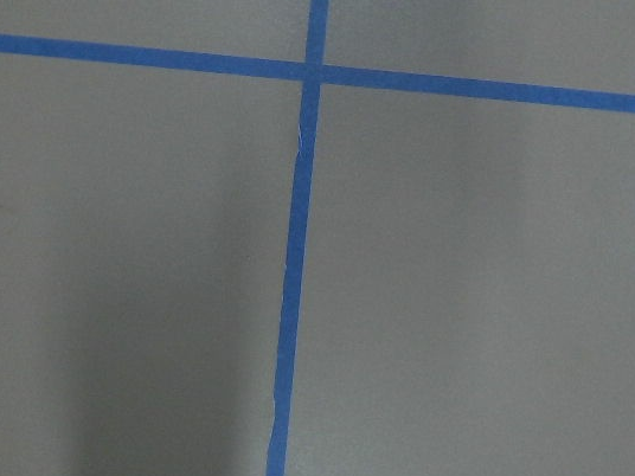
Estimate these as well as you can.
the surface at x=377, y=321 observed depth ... 30.7 centimetres.
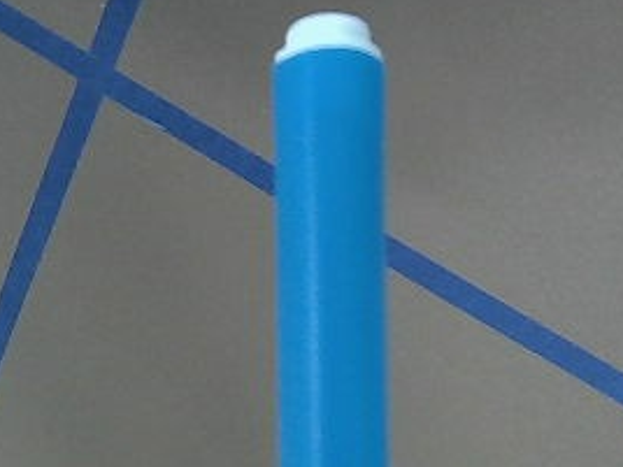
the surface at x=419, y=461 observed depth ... 38.6 centimetres.
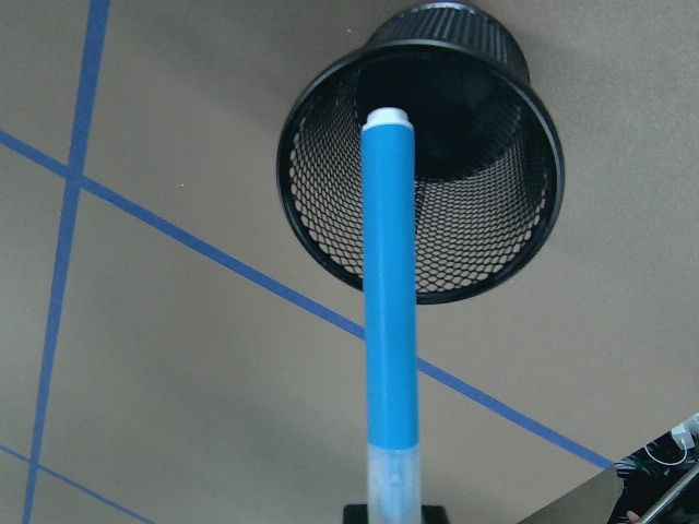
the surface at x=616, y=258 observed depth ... 26.6 centimetres.
